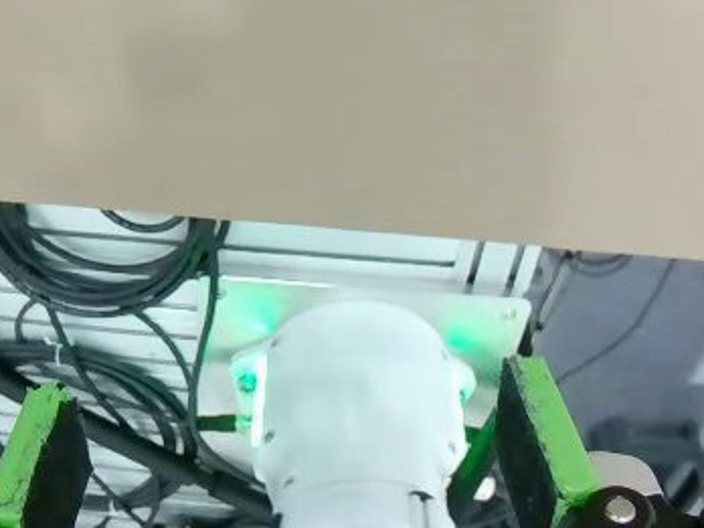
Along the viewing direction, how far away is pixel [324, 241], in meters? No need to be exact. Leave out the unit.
0.50
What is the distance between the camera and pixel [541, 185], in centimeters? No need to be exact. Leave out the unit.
31
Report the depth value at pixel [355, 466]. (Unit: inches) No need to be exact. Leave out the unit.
17
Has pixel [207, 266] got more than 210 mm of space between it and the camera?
yes
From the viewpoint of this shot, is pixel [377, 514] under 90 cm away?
yes
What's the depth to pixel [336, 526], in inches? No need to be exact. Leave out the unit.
16
